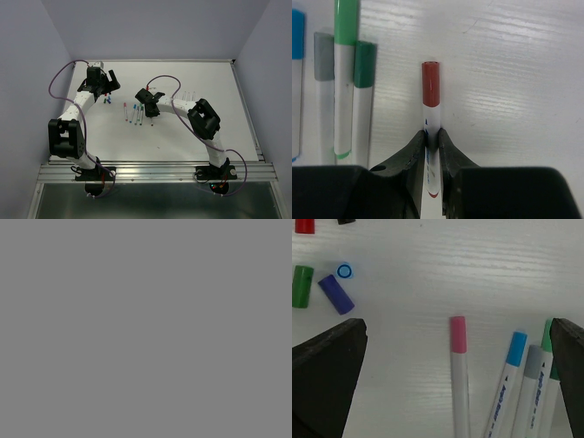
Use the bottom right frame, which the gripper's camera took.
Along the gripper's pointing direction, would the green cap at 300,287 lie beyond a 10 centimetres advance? Nope.
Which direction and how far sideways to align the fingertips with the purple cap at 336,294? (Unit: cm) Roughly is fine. 9 centimetres left.
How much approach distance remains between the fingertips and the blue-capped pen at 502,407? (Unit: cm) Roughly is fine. Around 3 centimetres.
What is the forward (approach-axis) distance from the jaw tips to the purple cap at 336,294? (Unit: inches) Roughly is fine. Around 3 inches.
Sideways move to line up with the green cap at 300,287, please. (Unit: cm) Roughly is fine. 11 centimetres left.
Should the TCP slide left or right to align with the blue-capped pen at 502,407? Right.
